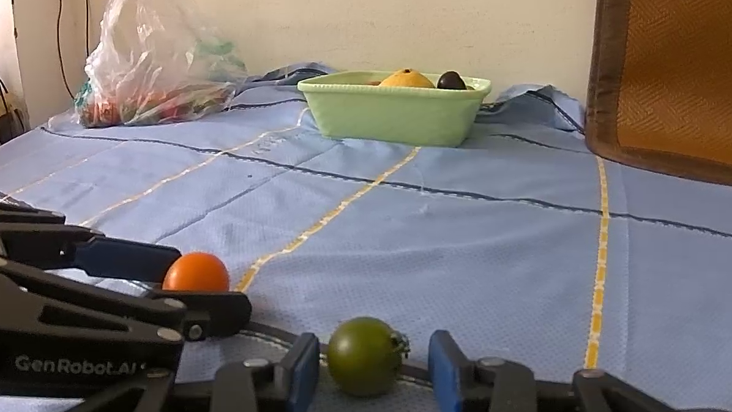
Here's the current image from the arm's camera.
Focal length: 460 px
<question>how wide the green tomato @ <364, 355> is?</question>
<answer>24 mm or so.</answer>
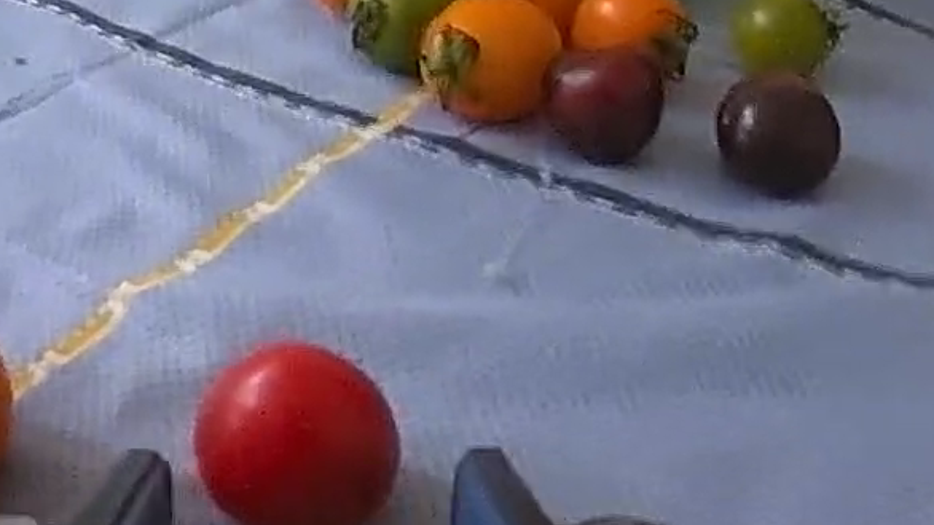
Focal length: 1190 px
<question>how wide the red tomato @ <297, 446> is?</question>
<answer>29 mm or so.</answer>
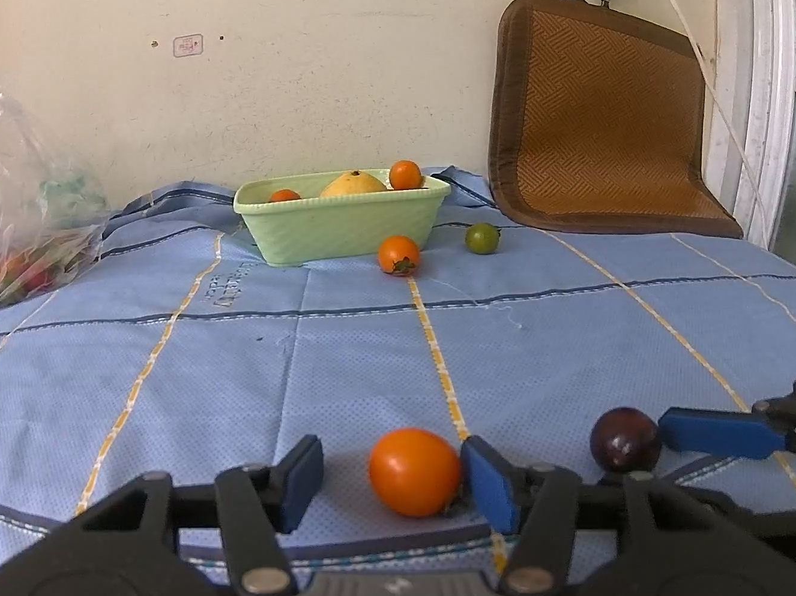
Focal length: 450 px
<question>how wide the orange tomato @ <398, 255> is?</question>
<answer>29 mm or so.</answer>
